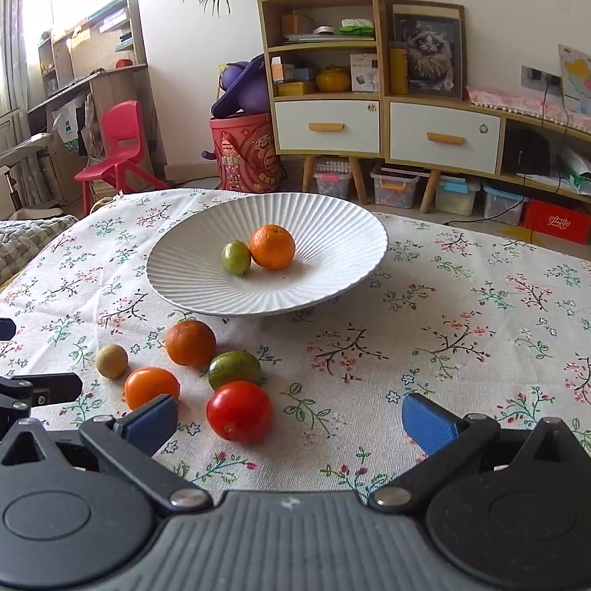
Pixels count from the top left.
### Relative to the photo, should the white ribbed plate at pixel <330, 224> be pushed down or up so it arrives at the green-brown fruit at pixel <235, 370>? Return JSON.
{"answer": "down"}

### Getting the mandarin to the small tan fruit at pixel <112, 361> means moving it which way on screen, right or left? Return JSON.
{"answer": "left"}

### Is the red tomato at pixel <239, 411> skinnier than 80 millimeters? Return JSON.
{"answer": true}

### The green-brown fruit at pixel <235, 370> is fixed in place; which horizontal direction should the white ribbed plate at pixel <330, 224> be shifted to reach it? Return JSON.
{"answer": "left"}

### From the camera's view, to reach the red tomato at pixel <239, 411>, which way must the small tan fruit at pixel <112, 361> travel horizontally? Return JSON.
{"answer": "right"}

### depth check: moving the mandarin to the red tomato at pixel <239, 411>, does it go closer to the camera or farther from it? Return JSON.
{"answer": "closer"}

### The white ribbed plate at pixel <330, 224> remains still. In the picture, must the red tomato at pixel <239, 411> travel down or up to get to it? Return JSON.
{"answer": "up"}

